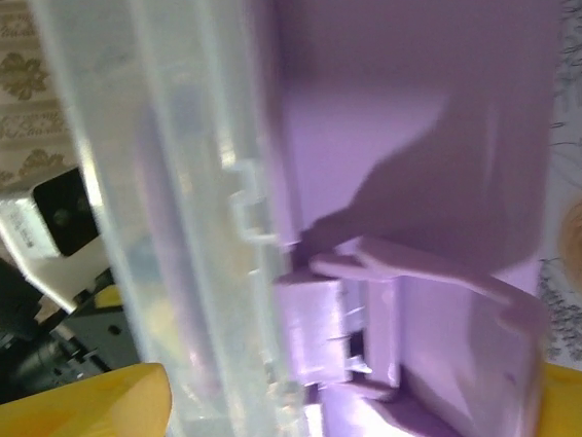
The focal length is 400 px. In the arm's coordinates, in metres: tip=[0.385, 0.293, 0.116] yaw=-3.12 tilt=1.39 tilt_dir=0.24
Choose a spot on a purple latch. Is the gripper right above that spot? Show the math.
Purple latch: pixel (443, 422)
Where the gripper would land: (360, 374)
Error right in the picture ≈ 0.014 m
Error up in the picture ≈ -0.002 m
Picture right, in the arm's axes = (cos(yaw), sin(yaw)) = (cos(-3.12), sin(-3.12)) = (-1.000, -0.022)
Picture up, in the arm's axes = (-sin(yaw), cos(yaw)) = (0.022, -1.000)
Move = error right * picture right + error up * picture up = 0.014 * (-1.000, -0.022) + (-0.002) * (0.022, -1.000) = (-0.014, 0.002) m
New position = tip + move = (0.385, 0.293) + (-0.014, 0.002) = (0.371, 0.295) m
Distance to move = sqrt((-0.014)^2 + 0.002^2) = 0.014 m
Lined up (within 0.02 m)? 0.014 < 0.02, so yes
